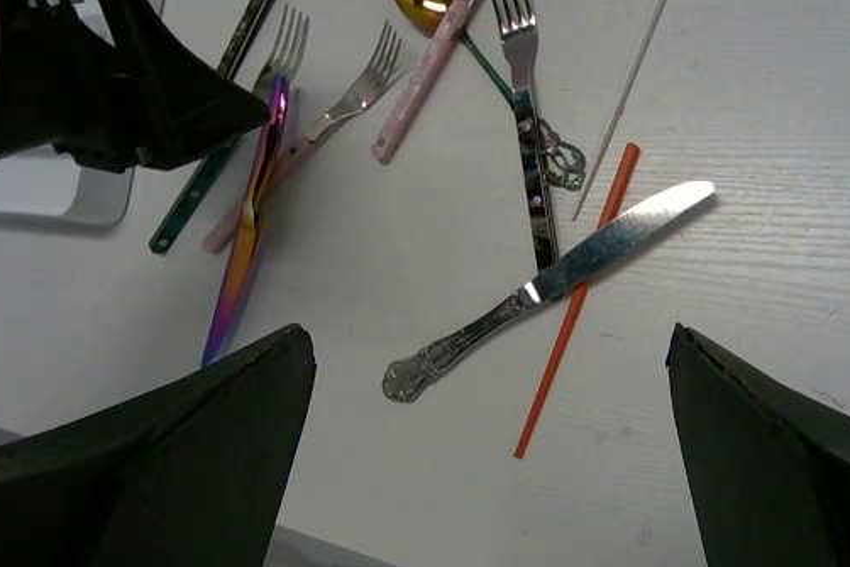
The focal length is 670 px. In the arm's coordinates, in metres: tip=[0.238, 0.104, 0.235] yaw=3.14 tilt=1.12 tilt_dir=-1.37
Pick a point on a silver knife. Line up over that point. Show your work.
Silver knife: at (552, 281)
Where the gripper would land: (670, 373)
Offset right in the image ≈ -0.062 m
Offset up in the image ≈ 0.051 m
Image right, in the arm's axes = (cos(yaw), sin(yaw)) = (cos(3.14), sin(3.14)) = (-1.000, 0.002)
Image up, in the arm's axes = (-sin(yaw), cos(yaw)) = (-0.002, -1.000)
Move = offset right * image right + offset up * image up = -0.062 * (-1.000, 0.002) + 0.051 * (-0.002, -1.000) = (0.062, -0.051) m
Goal = tip + move = (0.238, 0.104) + (0.062, -0.051) = (0.300, 0.053) m
Distance to move = sqrt(0.062^2 + (-0.051)^2) = 0.080 m
Lined up before moving (within 0.02 m)? 0.080 >= 0.02, so no
